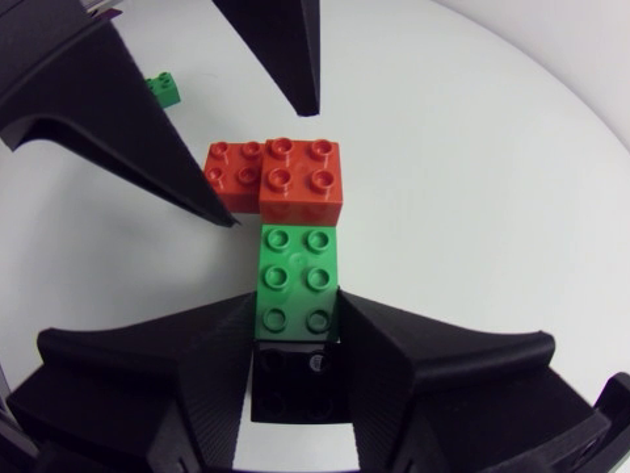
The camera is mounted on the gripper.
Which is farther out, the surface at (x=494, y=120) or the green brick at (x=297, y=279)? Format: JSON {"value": "surface at (x=494, y=120)"}
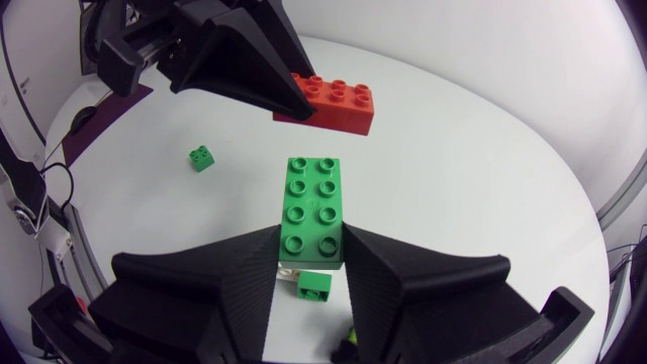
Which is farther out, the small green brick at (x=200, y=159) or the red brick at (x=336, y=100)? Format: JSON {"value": "small green brick"}
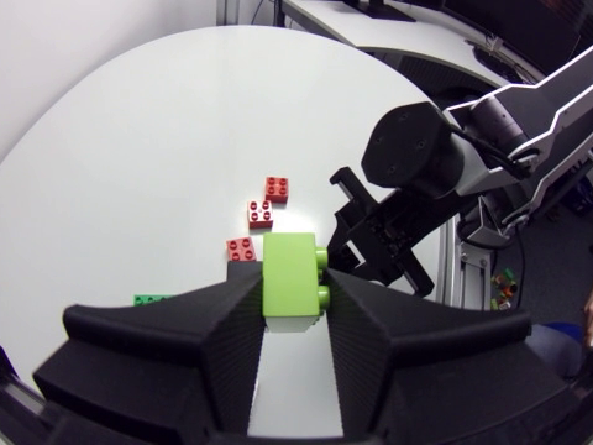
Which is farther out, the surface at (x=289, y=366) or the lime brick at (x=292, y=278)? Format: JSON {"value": "surface at (x=289, y=366)"}
